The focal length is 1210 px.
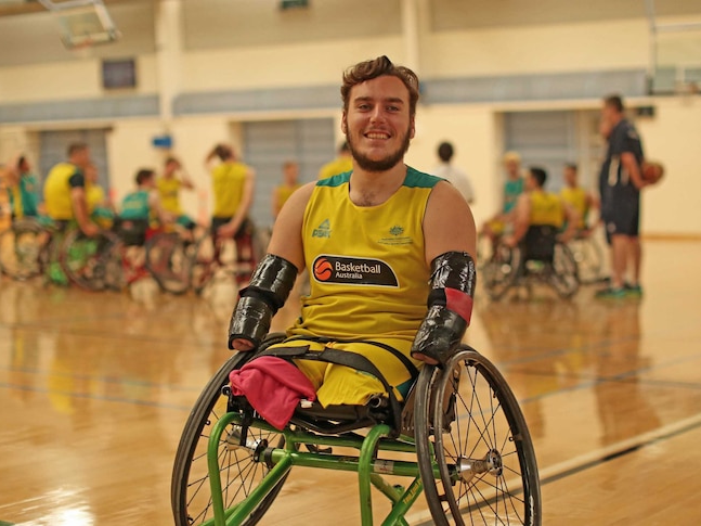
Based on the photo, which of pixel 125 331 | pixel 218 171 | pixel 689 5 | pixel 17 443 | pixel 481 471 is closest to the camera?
pixel 481 471

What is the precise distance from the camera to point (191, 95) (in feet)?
73.9

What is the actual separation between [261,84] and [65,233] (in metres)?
10.8

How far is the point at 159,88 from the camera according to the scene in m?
22.8

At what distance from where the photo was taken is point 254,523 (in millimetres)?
3479

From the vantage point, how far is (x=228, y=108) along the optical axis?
2197 centimetres

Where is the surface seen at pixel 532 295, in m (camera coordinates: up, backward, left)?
(-0.29, -10.67, -1.62)

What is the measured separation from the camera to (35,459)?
4663 mm

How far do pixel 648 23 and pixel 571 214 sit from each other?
311 inches

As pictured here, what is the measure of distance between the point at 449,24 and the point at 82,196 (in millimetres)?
10197

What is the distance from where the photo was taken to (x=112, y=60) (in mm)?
23666

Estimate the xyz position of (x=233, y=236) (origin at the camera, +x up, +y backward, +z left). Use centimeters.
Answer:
(24, -1103, 107)

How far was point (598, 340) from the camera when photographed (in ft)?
25.5

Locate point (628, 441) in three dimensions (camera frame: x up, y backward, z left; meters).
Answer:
(-0.71, -4.77, -1.11)

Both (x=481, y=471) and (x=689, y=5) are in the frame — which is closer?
(x=481, y=471)

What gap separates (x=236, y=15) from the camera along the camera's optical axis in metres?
22.1

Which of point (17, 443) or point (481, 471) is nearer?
point (481, 471)

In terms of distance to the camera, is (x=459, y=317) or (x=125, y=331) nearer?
(x=459, y=317)

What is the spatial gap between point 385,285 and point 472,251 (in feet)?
0.81

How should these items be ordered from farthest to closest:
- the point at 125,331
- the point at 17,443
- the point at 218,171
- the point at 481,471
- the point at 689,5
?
1. the point at 689,5
2. the point at 218,171
3. the point at 125,331
4. the point at 17,443
5. the point at 481,471

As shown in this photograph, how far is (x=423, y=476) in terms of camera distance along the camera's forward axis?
2703mm

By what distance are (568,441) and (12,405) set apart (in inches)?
107

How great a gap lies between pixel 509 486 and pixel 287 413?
1394 mm
